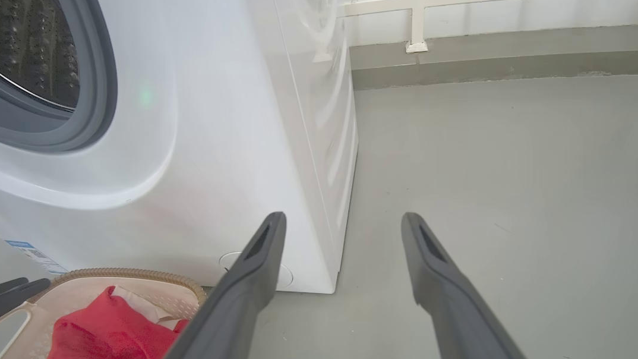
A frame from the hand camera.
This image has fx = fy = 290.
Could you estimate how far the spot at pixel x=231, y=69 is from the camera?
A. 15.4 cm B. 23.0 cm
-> B. 23.0 cm
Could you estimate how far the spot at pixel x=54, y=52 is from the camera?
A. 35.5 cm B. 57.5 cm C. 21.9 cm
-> B. 57.5 cm
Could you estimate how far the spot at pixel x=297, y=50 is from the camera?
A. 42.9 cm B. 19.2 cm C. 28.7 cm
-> C. 28.7 cm
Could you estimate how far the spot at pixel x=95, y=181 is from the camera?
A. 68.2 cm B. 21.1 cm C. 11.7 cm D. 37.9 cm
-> D. 37.9 cm
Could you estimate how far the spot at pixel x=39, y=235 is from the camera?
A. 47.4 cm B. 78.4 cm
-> A. 47.4 cm
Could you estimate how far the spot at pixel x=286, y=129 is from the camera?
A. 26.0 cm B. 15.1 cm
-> A. 26.0 cm
